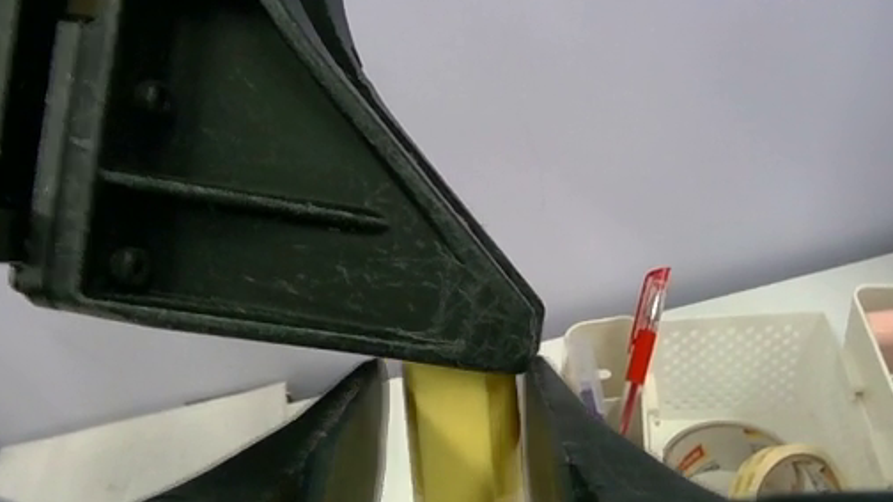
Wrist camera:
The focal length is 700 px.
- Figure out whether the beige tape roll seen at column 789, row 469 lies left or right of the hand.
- Right.
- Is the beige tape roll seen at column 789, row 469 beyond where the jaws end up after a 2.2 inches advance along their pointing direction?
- Yes.
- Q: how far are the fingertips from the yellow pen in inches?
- 0.7 inches.
